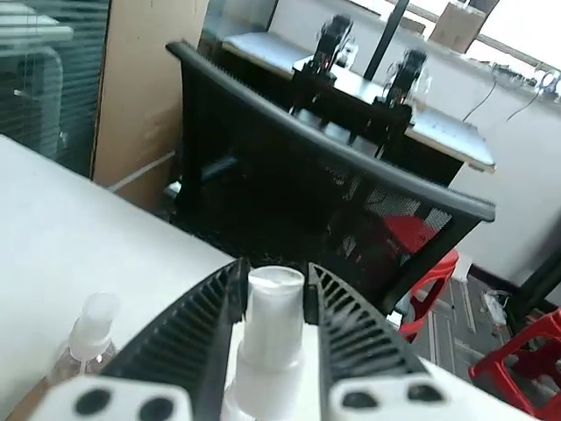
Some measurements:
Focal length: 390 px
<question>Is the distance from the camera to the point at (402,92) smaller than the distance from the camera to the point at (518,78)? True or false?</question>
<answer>True</answer>
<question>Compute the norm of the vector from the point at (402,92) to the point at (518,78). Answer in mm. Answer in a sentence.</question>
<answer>The Euclidean distance from the point at (402,92) to the point at (518,78) measures 1168 millimeters.</answer>
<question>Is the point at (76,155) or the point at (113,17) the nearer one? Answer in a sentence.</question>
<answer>Of the point at (76,155) and the point at (113,17), the lower depth value goes to the point at (113,17).</answer>
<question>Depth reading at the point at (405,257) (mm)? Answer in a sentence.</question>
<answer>The point at (405,257) lies at roughly 600 millimeters from the camera.</answer>
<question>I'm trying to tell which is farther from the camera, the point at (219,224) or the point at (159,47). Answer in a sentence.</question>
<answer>Looking at the point at (219,224) and the point at (159,47), the one further back is the point at (159,47).</answer>
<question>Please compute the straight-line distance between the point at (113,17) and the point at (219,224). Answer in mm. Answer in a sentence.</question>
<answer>Measured in 3D, the distance from the point at (113,17) to the point at (219,224) is 629 millimeters.</answer>
